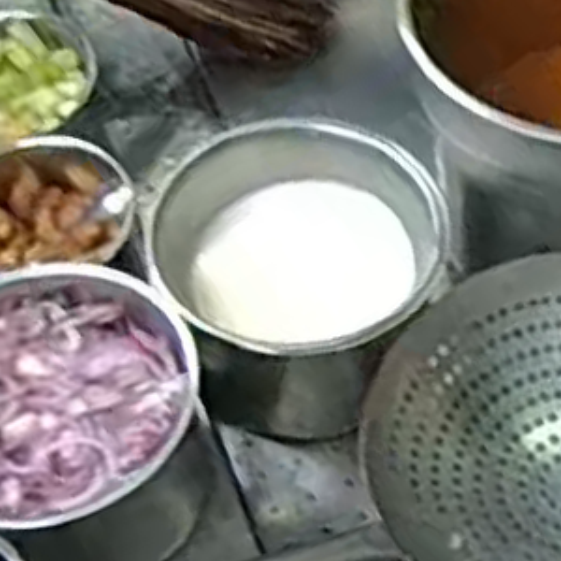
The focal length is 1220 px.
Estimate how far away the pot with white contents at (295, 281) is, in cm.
78.4
